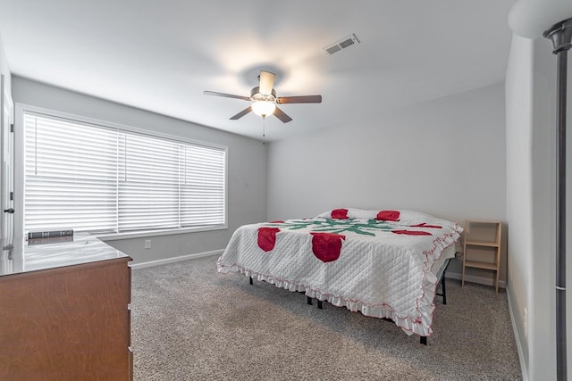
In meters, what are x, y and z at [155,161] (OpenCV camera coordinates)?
(-2.02, -0.46, 3.96)

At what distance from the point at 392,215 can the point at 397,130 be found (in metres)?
1.28

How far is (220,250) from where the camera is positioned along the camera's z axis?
4746 millimetres

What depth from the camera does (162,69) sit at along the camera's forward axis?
2594 mm

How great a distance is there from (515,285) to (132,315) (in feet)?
10.1

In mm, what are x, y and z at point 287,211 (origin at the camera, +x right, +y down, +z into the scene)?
(27, 440, 5230)

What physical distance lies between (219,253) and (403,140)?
3.60m

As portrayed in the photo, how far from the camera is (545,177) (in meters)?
1.21

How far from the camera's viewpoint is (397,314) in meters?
1.70

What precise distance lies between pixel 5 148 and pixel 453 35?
12.7 feet

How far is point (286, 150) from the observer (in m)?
5.26

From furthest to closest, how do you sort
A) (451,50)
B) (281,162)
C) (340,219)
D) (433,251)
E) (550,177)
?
(281,162) → (340,219) → (451,50) → (433,251) → (550,177)

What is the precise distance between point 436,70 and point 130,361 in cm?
335

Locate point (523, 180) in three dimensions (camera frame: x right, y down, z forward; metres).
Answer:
(1.41, -0.06, 1.52)

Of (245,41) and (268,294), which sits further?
(268,294)

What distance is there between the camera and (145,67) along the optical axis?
256 cm

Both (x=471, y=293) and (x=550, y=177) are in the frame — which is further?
(x=471, y=293)

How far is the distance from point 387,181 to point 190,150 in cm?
326

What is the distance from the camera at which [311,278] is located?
2.21 metres

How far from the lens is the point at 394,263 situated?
175cm

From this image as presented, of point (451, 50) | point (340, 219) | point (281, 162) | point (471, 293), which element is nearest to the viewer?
point (451, 50)

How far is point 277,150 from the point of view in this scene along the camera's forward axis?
17.8 ft

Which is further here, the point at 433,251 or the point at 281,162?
the point at 281,162
